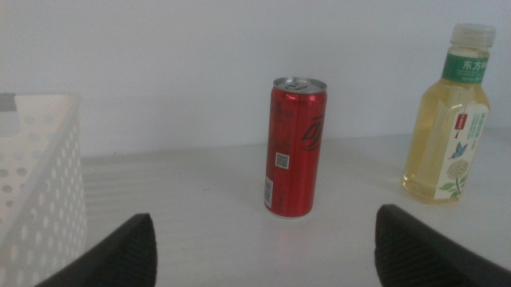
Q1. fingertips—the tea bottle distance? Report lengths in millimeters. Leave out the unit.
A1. 348

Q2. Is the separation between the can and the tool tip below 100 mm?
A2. No

